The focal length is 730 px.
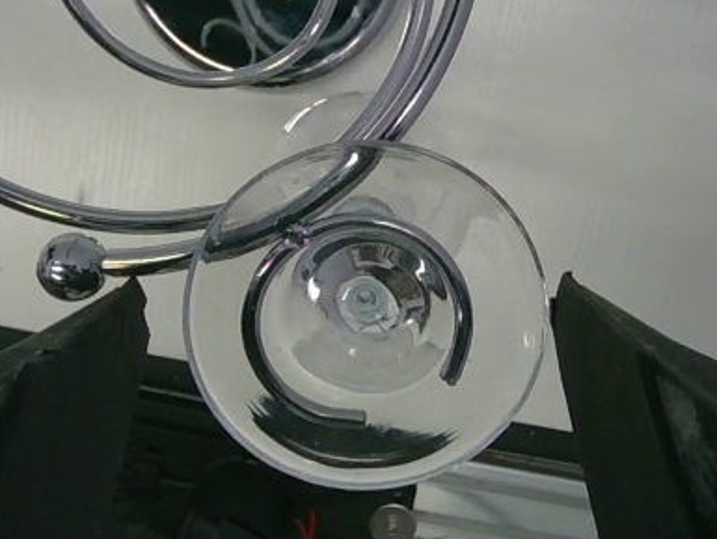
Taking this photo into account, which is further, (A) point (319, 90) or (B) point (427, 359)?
(A) point (319, 90)

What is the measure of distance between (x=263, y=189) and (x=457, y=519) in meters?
0.369

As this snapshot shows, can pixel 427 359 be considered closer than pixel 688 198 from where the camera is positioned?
Yes

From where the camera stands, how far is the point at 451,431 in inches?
5.89

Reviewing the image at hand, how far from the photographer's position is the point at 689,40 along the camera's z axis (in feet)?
1.181

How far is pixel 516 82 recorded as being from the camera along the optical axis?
14.68 inches

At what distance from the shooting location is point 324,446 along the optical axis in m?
0.150

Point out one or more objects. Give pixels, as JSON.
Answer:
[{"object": "wine glass", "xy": [365, 312]}]

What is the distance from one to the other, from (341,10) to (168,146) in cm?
12.0

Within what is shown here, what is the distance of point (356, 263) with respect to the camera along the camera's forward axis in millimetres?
146

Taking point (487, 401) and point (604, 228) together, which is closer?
point (487, 401)

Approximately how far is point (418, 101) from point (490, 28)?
0.242 m

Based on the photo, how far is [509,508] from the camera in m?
0.457

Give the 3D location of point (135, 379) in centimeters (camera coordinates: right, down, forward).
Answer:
(-4.3, 2.1, 14.5)

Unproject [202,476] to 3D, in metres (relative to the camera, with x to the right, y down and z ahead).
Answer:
(-0.090, 0.118, 0.433)

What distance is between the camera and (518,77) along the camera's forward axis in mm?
372

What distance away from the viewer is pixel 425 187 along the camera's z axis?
142mm

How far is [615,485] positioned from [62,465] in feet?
0.275
